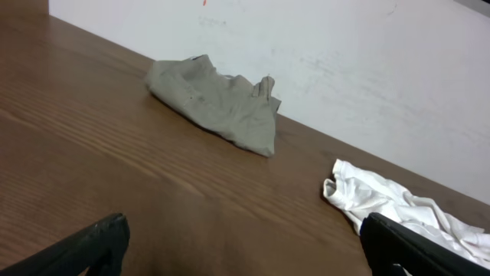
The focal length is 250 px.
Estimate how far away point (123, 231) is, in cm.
9.2
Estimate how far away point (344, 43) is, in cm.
53.3
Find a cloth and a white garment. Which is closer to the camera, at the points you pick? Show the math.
Cloth: pixel (232, 106), depth ≈ 46.2 cm
White garment: pixel (363, 194), depth ≈ 41.1 cm
Compare the depths: 41.1 < 46.2
Closer to the camera: white garment
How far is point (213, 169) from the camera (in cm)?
37.7
